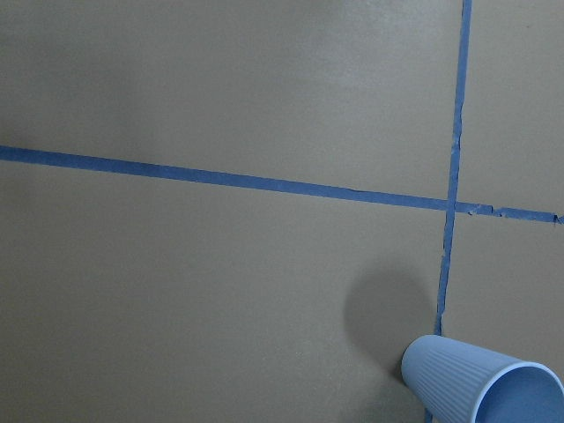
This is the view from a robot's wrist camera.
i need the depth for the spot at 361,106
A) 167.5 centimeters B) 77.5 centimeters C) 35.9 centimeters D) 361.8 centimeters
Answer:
C
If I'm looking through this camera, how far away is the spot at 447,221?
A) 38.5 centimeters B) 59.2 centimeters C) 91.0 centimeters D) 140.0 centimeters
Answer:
A
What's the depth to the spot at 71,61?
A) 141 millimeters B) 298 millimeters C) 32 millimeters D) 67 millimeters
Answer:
B
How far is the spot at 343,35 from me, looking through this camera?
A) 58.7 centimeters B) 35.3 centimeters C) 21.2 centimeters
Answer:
B
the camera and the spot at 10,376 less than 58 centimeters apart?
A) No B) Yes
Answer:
B
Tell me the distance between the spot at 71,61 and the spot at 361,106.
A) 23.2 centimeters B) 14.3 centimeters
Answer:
A
